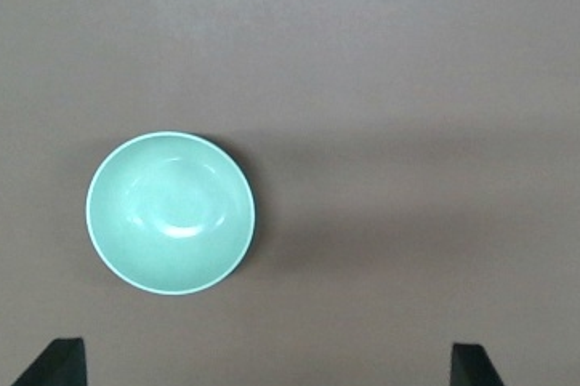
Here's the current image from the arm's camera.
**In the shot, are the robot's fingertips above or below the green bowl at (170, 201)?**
below

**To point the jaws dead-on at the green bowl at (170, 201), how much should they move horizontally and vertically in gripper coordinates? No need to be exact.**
4 in left and 2 in down

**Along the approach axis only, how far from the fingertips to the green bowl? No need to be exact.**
around 15 in

